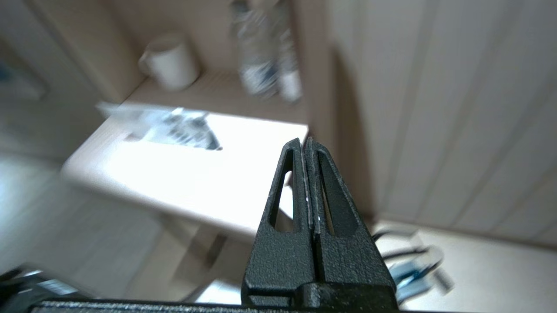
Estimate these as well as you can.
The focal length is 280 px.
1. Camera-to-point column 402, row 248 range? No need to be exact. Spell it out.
One hundred seven centimetres
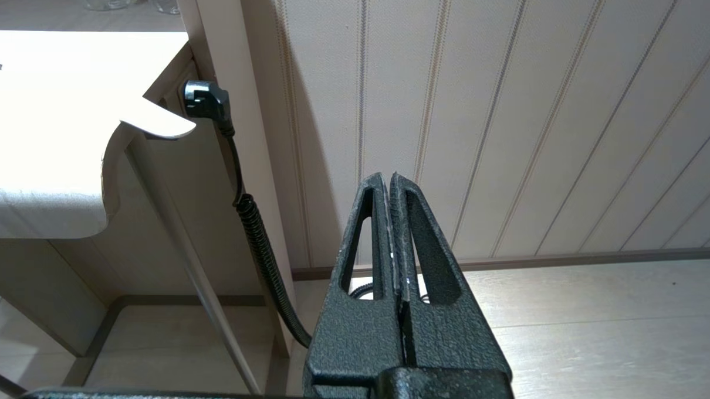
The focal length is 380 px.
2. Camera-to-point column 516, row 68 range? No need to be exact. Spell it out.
Sixty-four centimetres
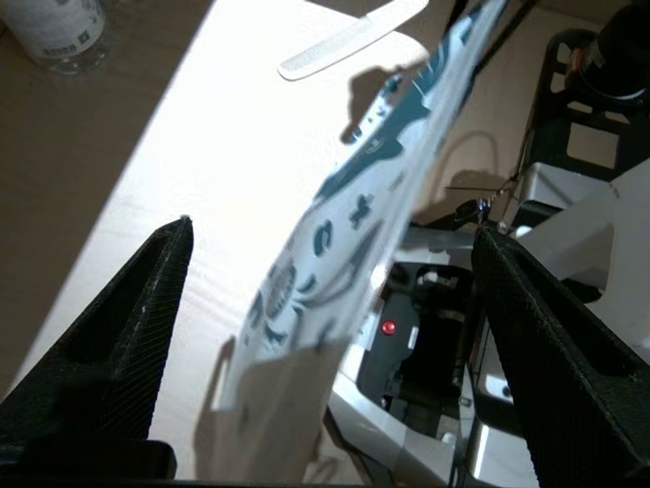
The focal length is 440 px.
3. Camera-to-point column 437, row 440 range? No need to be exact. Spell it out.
Eighty centimetres
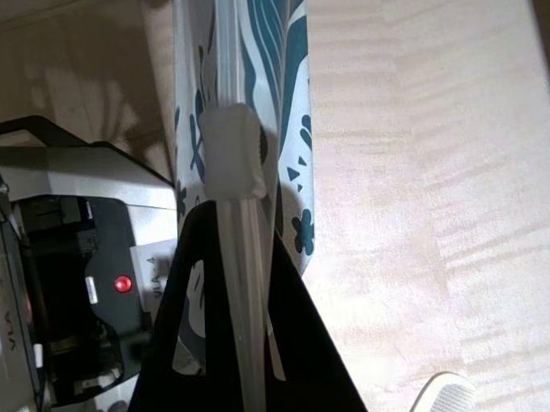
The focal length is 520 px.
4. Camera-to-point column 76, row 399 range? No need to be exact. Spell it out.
Seventy-eight centimetres
